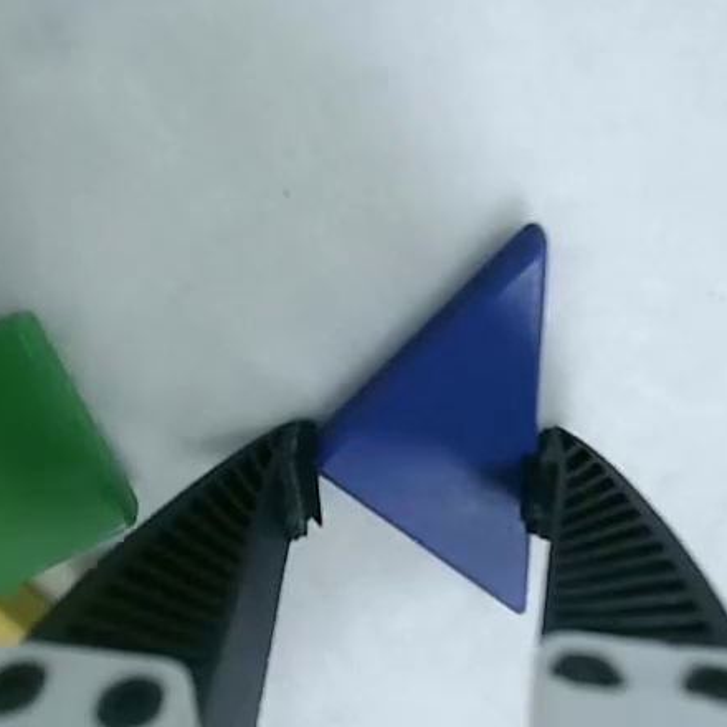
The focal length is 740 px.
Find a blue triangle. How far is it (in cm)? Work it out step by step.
Position in the image: (430, 445)
Opposite edges: (345, 406), (536, 418)
Size in pixels = √((536 - 345)² + (418 - 406)²) = 191 px
Physical size ≈ 3.1 cm
Depth = focal length × physical size / size in pixels = 740 × 3.1 / 191 = 12.0 cm
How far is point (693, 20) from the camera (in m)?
0.107
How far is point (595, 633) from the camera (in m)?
0.084
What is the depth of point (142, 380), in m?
0.129
